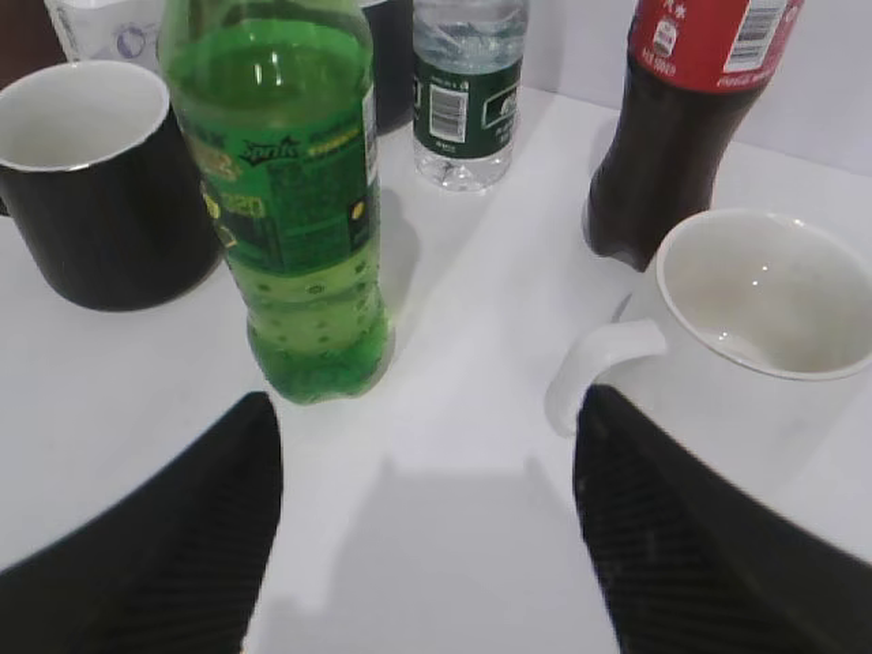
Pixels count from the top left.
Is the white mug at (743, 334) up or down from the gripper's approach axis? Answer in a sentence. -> To aim directly at the white mug at (743, 334), the end effector must shift, in its own frame, down.
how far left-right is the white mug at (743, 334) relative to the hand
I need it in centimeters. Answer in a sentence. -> The left/right displacement of the white mug at (743, 334) relative to the tool tip is 13.1 centimeters right.
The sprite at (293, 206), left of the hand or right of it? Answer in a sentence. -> To reach the sprite at (293, 206), the hand has to go left.
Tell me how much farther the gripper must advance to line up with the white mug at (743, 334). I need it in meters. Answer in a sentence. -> In the pointing direction, the distance still to close between the jaws and the white mug at (743, 334) is 0.145 meters.
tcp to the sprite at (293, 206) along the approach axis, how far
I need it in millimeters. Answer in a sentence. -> For the fingertips to be even with the sprite at (293, 206), the arm must advance 91 millimeters.
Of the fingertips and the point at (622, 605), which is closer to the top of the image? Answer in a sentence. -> The fingertips are nearer the top of the image than the point at (622, 605).
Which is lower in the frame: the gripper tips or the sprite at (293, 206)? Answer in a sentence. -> The gripper tips are lower in the frame.
